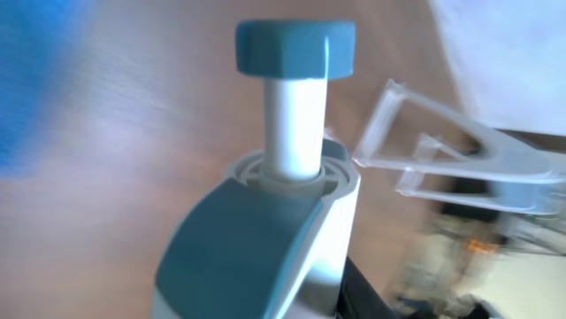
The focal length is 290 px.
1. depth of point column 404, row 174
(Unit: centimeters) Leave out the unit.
78.8
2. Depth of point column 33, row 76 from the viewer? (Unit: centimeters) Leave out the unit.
21.1
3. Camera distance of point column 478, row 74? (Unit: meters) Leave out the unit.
0.721
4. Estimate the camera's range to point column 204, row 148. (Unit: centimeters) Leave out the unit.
33.3
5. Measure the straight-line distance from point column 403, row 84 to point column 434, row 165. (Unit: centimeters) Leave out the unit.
22.2
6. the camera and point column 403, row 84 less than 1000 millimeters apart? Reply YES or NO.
YES
